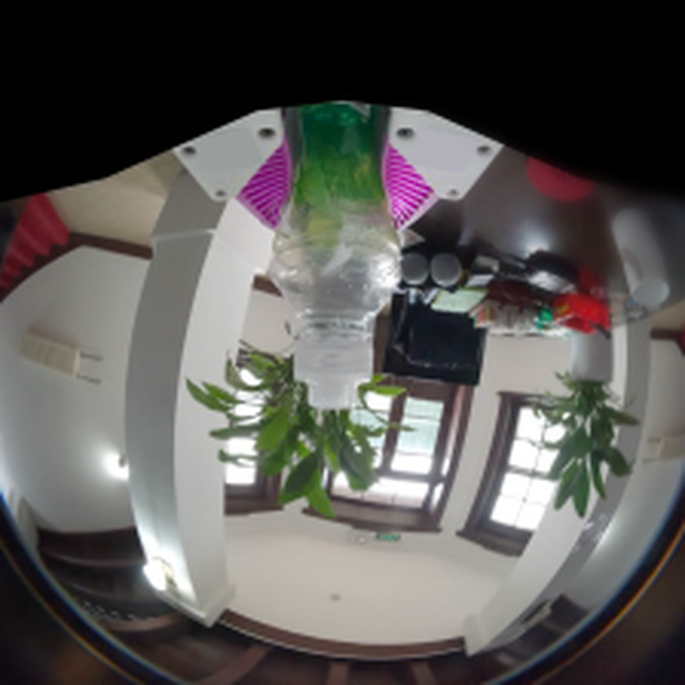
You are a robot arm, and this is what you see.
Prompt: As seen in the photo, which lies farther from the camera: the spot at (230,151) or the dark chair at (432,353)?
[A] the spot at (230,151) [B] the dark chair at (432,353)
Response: B

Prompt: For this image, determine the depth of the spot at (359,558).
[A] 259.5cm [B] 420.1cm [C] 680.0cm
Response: A

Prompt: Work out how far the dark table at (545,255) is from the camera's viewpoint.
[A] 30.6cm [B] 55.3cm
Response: A

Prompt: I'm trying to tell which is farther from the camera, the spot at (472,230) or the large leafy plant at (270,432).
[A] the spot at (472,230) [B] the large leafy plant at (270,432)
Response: B

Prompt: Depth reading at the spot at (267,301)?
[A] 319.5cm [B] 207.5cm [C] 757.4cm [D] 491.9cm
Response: A

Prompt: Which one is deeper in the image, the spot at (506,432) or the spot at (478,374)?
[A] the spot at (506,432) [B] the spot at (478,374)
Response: A

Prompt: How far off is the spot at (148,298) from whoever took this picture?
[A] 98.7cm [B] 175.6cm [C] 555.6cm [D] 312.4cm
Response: A

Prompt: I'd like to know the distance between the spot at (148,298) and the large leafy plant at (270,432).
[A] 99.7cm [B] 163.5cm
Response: A

